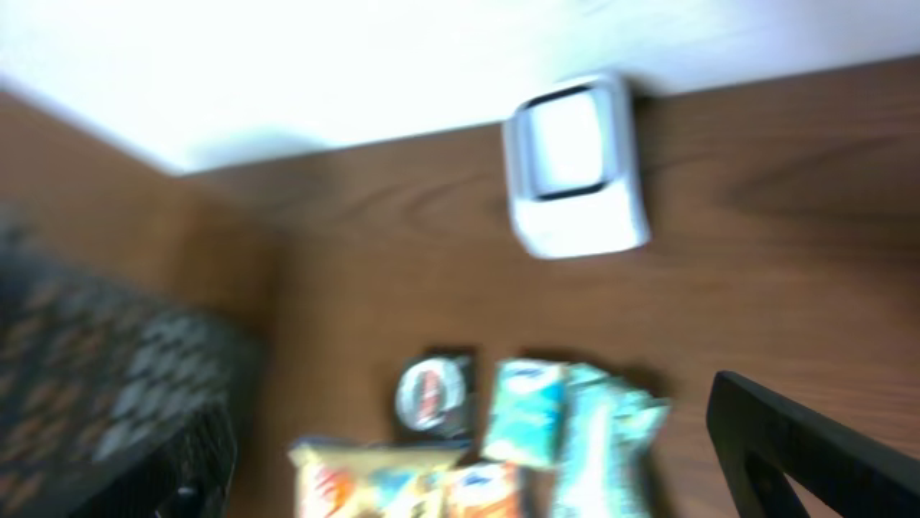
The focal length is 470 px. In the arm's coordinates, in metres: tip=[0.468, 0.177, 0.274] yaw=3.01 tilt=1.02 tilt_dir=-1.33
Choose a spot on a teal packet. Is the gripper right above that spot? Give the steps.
Teal packet: at (525, 417)
Where the gripper would land: (671, 483)
Error right in the picture ≈ -0.085 m
Error up in the picture ≈ 0.043 m
Picture right, in the arm's axes = (cos(yaw), sin(yaw)) = (cos(3.01), sin(3.01)) = (-0.991, 0.131)
Picture up, in the arm's axes = (-sin(yaw), cos(yaw)) = (-0.131, -0.991)
Move = error right * picture right + error up * picture up = -0.085 * (-0.991, 0.131) + 0.043 * (-0.131, -0.991) = (0.079, -0.054) m
Target = tip + move = (0.468, 0.177) + (0.079, -0.054) = (0.547, 0.123) m
Distance to move = sqrt(0.079^2 + (-0.054)^2) = 0.096 m
Lined up (within 0.02 m)? 0.096 >= 0.02, so no
